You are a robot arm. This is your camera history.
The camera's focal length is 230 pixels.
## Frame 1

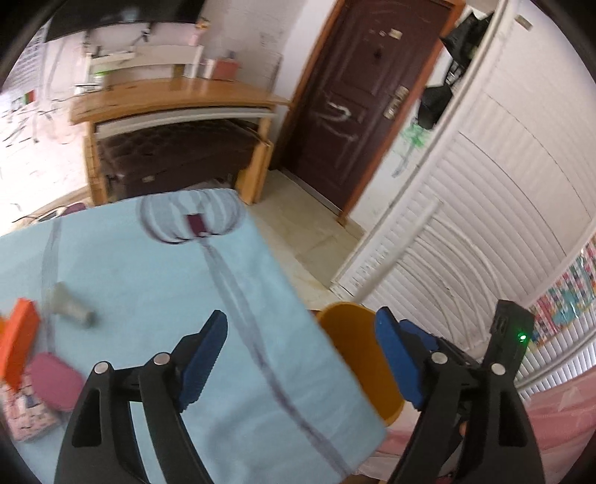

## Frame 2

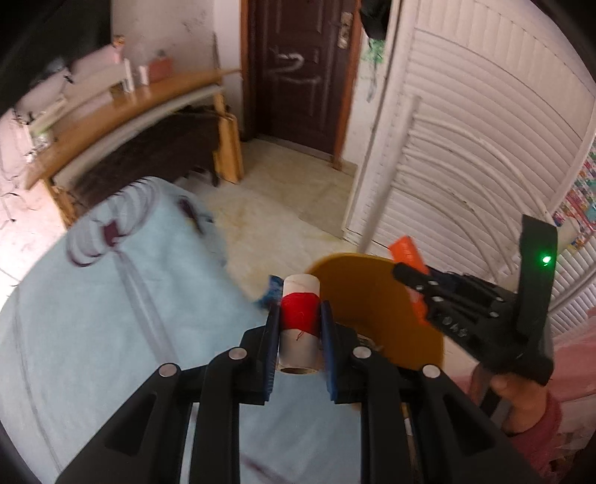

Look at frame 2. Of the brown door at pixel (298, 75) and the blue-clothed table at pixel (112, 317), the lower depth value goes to the blue-clothed table.
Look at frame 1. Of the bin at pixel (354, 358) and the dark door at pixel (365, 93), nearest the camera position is the bin.
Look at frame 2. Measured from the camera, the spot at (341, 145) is 142.4 centimeters away.
